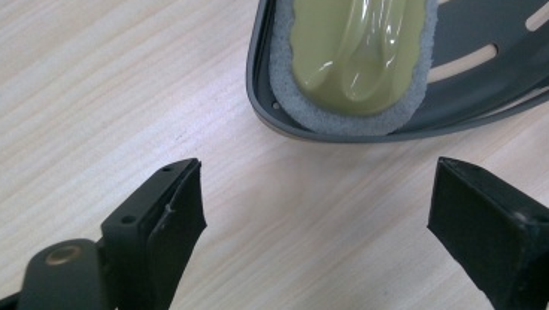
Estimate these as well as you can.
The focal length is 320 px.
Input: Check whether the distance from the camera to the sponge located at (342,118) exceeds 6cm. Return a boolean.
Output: True
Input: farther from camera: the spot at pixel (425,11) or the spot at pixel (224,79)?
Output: The spot at pixel (224,79)
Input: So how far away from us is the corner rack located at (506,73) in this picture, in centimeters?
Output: 18.1cm
